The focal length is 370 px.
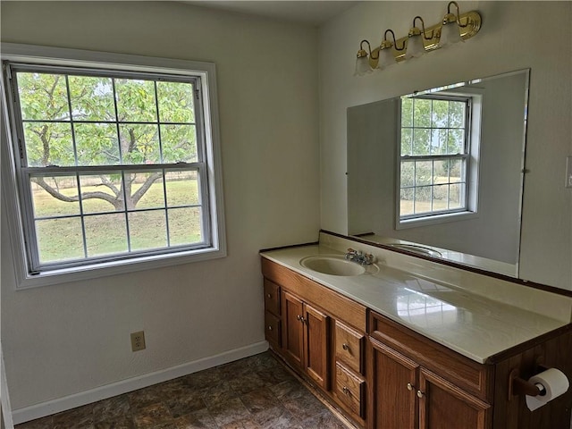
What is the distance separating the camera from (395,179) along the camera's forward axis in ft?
7.38

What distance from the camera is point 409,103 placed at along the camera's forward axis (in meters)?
2.05

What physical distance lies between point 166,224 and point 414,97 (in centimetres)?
172

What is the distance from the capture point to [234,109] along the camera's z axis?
249cm

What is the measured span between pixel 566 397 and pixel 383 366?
71cm

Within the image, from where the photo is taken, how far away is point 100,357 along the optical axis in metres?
2.29

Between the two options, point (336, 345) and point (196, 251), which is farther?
point (196, 251)

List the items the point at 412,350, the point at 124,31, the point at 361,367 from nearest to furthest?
1. the point at 412,350
2. the point at 361,367
3. the point at 124,31

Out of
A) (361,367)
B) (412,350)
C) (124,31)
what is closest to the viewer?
(412,350)

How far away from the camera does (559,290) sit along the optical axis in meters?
1.43

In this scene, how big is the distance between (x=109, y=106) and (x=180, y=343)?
5.27 ft

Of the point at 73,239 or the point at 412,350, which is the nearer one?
the point at 412,350

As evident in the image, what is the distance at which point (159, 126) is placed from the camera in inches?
93.4

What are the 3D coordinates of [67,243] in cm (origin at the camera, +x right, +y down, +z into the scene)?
(-131, 17, 220)

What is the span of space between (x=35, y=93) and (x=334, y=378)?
2308 millimetres

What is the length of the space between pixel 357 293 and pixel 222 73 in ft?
5.43

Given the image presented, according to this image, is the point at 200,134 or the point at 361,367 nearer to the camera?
the point at 361,367

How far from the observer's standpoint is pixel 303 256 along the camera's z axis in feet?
8.44

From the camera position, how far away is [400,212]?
2.23 meters

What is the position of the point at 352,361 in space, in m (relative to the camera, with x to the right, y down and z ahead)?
(0.34, 0.75, 1.87)

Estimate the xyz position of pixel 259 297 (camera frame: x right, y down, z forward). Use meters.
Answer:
(-0.20, 0.62, 2.76)

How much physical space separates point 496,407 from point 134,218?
2.12 metres

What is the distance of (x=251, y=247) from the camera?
268 cm
